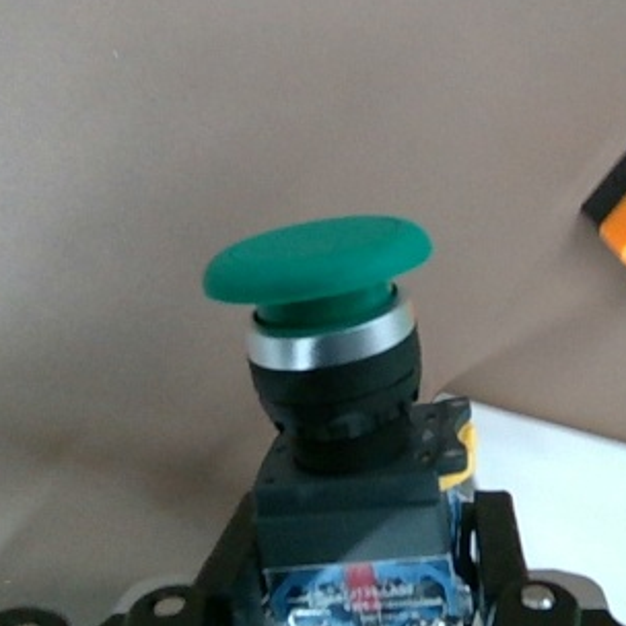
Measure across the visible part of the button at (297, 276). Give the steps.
Real span ~ 3.4 cm
Edge pixels: (204, 284), (411, 268)
Span in the image = sqrt((411 - 204)**2 + (284 - 268)**2) = 208 px
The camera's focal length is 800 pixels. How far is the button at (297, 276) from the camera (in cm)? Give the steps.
Depth = focal length * real span / span in the image = 800 * 3.4 / 208 = 13.1 cm
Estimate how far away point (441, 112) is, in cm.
41.7
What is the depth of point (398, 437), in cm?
13.2
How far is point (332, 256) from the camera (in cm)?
12.5
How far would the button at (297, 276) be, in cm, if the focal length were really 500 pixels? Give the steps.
Depth = focal length * real span / span in the image = 500 * 3.4 / 208 = 8.2 cm
